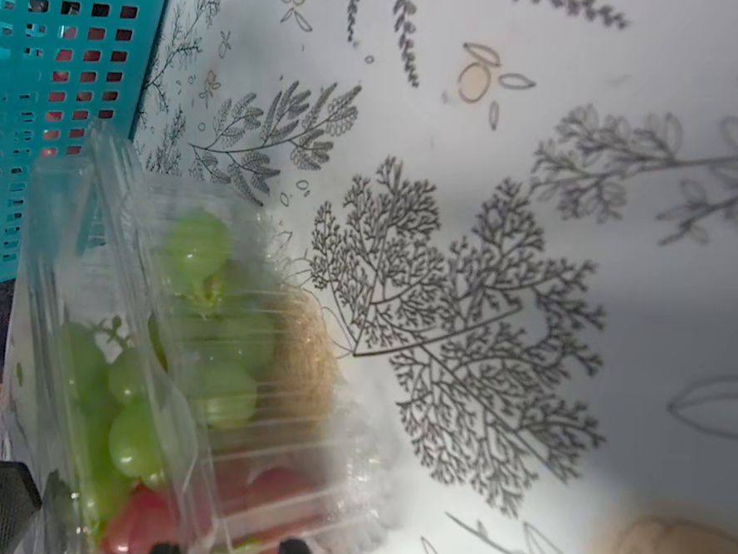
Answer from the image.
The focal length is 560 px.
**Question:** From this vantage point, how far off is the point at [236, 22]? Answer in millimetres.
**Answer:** The camera is 193 millimetres from the point at [236, 22].

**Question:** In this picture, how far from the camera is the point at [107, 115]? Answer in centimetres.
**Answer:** 26.4 centimetres, roughly.

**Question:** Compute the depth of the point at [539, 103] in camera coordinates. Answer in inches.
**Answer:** I'd estimate 4.4 inches.

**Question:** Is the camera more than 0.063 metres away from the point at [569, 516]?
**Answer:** Yes

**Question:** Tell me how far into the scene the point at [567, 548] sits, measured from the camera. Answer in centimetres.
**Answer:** Depth: 11.1 centimetres.

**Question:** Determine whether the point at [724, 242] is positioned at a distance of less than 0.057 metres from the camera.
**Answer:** No

